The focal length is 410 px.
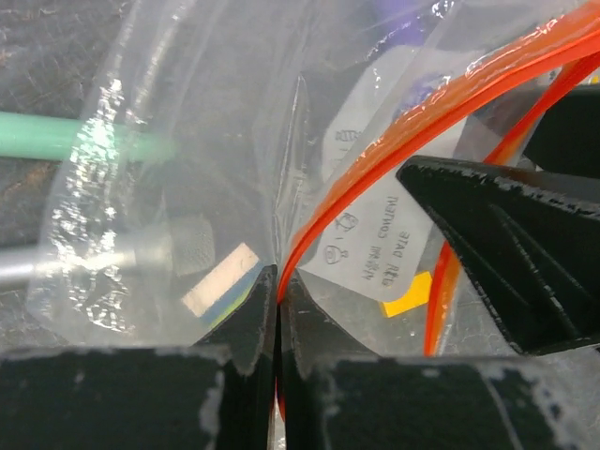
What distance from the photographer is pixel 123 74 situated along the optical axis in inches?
13.33

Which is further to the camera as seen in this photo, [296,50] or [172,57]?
[296,50]

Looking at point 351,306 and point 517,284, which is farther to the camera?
point 351,306

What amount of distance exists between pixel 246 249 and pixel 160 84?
0.164 meters

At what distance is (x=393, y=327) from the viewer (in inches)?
14.15

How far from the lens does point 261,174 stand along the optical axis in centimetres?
35.2

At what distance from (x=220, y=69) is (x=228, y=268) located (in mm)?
178

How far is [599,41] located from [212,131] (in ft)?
0.968

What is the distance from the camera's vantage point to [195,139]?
344mm

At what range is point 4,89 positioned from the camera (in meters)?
0.318

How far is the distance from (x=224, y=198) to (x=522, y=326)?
25.4 cm

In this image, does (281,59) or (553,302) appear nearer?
(553,302)

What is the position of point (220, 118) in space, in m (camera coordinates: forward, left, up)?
(0.351, 0.069, 0.093)

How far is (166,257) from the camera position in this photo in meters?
0.312

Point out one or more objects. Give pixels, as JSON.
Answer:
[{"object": "zipper", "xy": [463, 94]}]

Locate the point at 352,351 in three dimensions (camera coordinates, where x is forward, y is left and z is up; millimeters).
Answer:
(76, -10, -24)

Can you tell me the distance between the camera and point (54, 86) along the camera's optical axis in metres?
0.326

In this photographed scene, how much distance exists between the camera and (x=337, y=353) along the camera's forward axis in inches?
3.00
